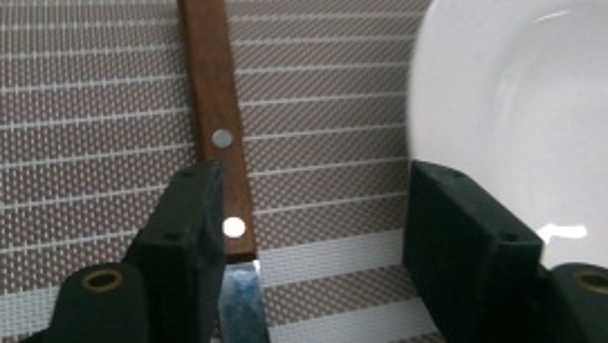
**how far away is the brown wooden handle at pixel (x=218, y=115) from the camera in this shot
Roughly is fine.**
16cm.

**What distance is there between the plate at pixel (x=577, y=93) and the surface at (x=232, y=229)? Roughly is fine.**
15cm.

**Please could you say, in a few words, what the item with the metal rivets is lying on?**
A striped woven mat.

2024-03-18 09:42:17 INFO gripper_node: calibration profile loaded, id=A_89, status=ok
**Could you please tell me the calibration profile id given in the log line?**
The calibration profile id is A_89.

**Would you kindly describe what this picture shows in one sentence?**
A robot gripper's two black fingers are positioned over a utensil with a riveted brown wooden handle, which lies on a striped woven mat beside a white plate.

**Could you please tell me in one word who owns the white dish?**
Unknown

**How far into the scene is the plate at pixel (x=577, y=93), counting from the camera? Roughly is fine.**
20cm.

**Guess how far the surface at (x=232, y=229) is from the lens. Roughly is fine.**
14cm.

